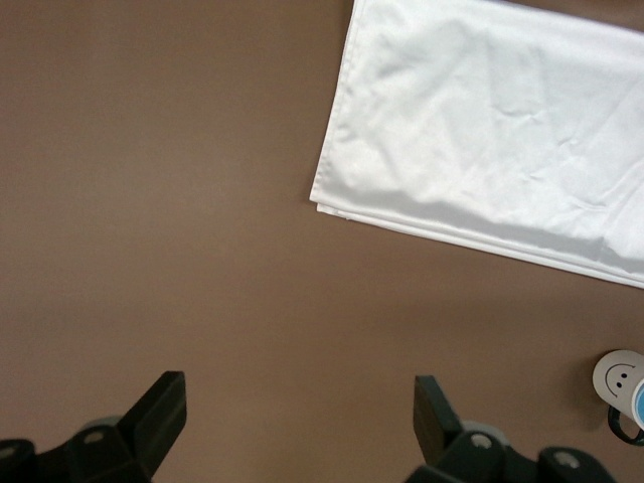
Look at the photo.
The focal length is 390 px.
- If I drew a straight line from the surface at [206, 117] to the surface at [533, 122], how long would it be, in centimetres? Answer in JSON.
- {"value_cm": 48}
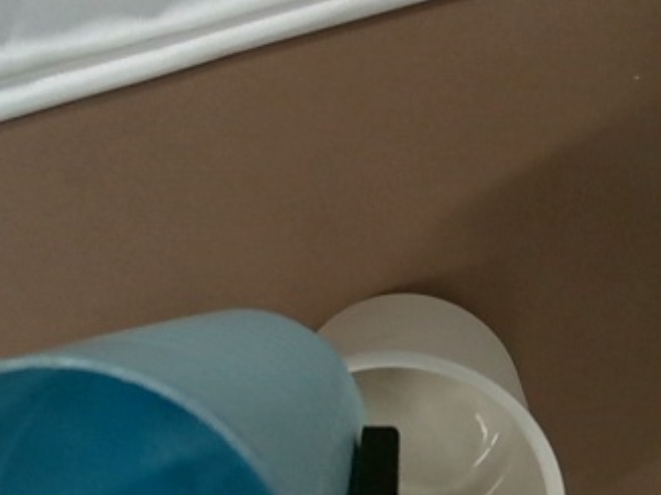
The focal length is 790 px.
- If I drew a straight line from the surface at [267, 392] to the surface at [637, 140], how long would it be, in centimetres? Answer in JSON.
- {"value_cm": 20}
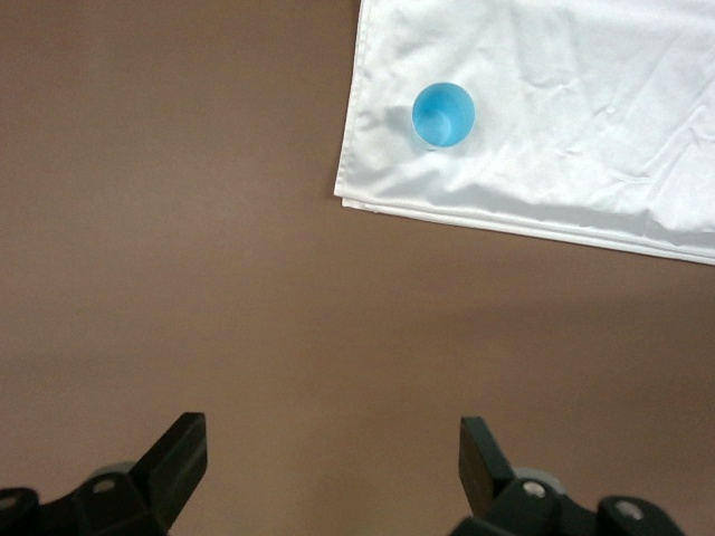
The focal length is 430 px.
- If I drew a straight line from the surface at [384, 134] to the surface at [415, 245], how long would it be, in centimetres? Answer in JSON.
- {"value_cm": 16}
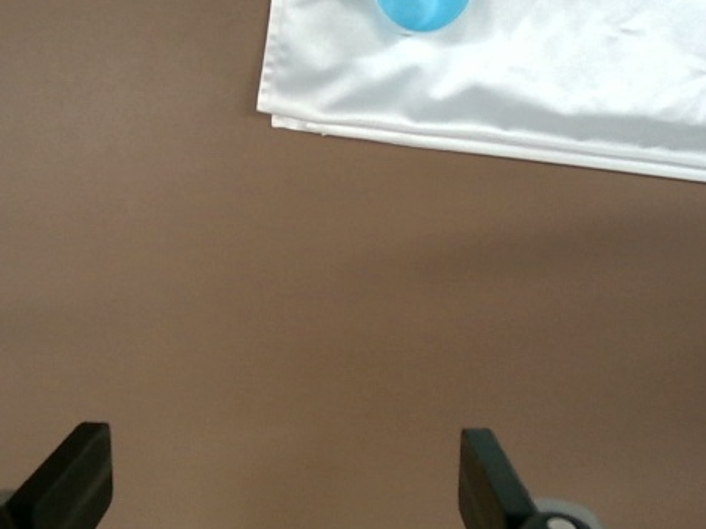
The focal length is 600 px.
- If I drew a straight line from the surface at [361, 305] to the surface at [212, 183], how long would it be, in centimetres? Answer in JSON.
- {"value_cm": 18}
